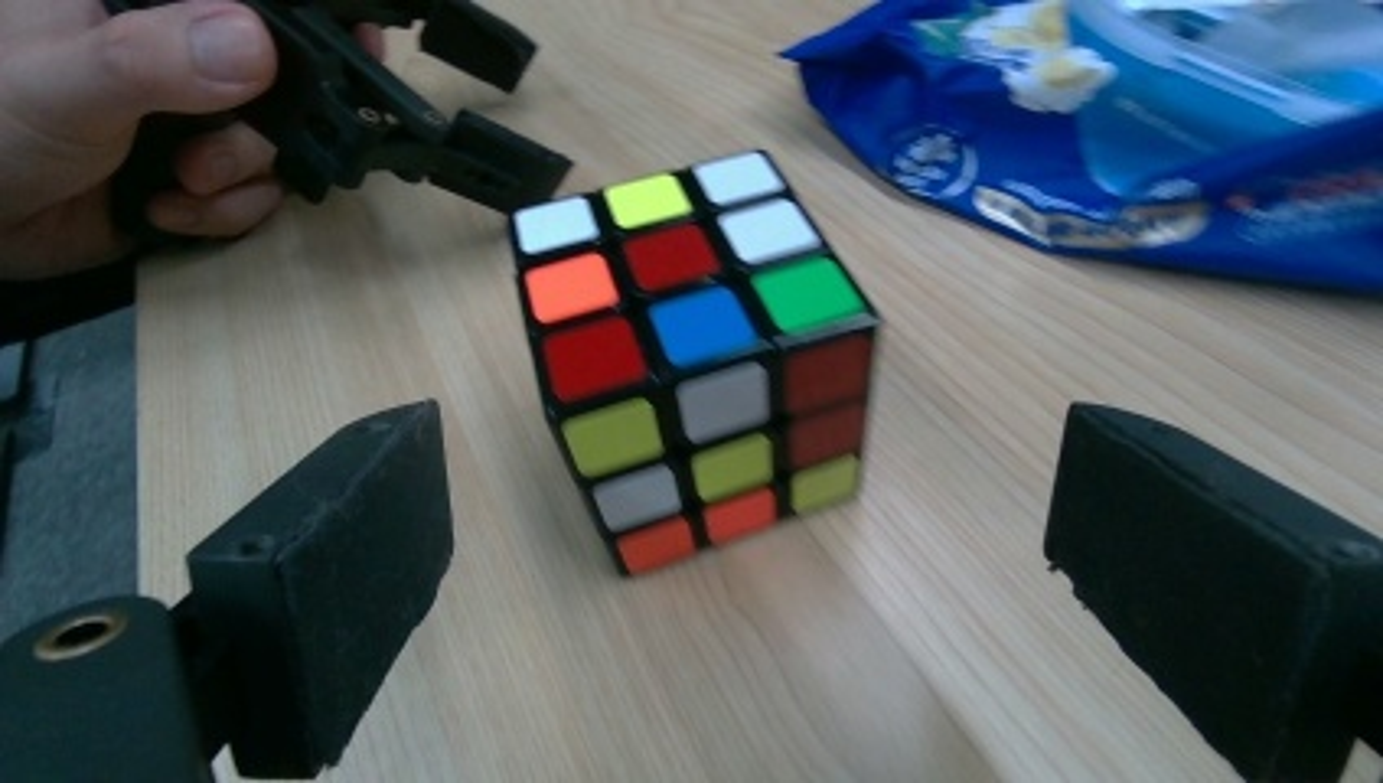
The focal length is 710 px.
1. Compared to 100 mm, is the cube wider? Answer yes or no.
No.
